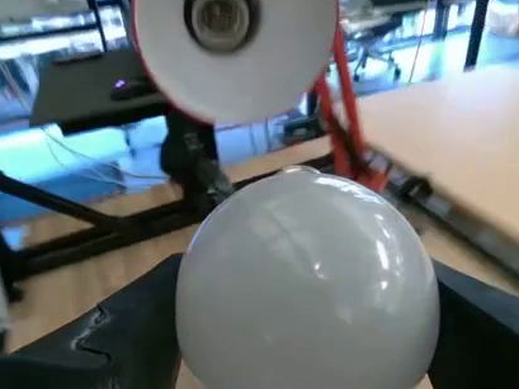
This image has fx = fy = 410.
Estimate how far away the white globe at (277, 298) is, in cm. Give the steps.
True size ≈ 5.3 cm
Endpoints: (177, 298), (437, 298)
Apparent size = 437 - 177 = 260 px
Depth = focal length × true size / apparent size = 410 × 5.3 / 260 = 8.4 cm
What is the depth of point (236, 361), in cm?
7.8
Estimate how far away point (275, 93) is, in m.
0.269
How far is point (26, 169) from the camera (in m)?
2.761
